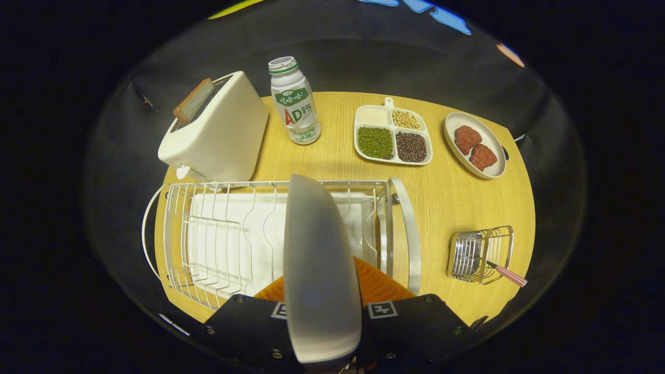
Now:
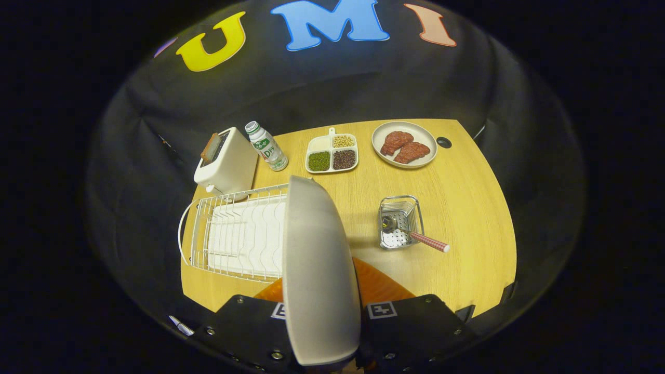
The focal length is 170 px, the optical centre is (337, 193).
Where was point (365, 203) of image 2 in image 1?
[439, 216]
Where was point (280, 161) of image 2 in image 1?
[312, 130]
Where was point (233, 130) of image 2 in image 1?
[237, 75]
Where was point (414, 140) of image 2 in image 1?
[483, 143]
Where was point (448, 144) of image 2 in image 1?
[506, 156]
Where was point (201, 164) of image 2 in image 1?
[174, 127]
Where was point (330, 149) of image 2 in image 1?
[391, 127]
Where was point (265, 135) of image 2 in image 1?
[303, 82]
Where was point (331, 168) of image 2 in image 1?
[396, 157]
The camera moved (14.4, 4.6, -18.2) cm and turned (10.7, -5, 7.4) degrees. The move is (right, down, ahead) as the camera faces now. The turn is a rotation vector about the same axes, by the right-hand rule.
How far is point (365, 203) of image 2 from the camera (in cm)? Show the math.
Match in image 1: (439, 216)
Lens distortion: too large to triangulate
Estimated depth ≈ 42.1 cm
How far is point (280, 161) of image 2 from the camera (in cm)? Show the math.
Match in image 1: (312, 130)
Lens distortion: too large to triangulate
Estimated depth ≈ 49.1 cm
